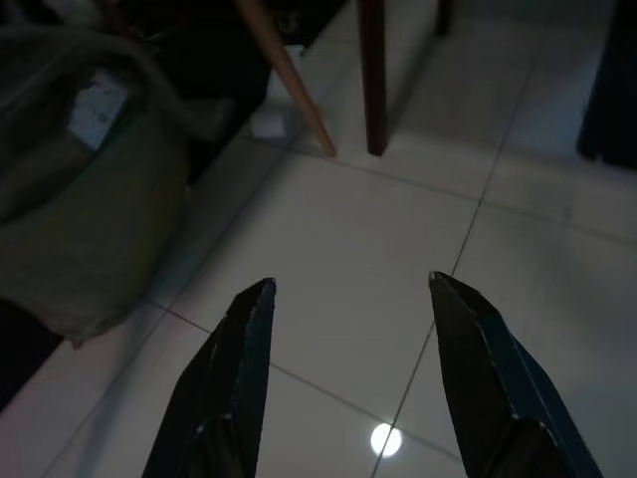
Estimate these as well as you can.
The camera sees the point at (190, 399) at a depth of 7 cm.
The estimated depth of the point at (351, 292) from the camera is 88 cm.
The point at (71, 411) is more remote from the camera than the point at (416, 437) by 13 cm.
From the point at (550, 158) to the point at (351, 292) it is 59 cm.
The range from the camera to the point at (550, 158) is 99 cm.
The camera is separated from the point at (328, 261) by 92 cm.
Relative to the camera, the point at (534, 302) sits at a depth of 81 cm.
